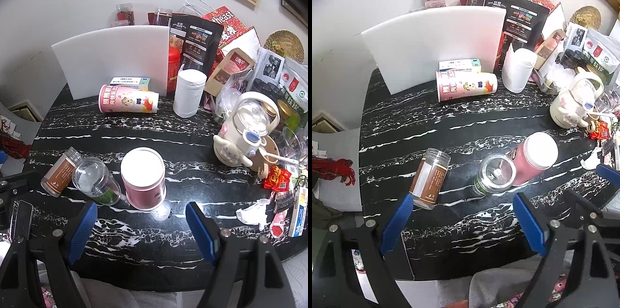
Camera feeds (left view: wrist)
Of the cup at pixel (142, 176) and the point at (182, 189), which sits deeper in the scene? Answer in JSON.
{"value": "point at (182, 189)"}
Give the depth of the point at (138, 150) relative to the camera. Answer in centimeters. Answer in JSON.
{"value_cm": 20.9}
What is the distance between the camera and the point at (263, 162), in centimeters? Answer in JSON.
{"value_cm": 28.4}
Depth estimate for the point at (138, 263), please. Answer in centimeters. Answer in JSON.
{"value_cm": 23.7}
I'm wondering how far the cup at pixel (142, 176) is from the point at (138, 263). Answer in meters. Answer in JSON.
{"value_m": 0.202}
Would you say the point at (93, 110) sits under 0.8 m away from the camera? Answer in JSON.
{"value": true}
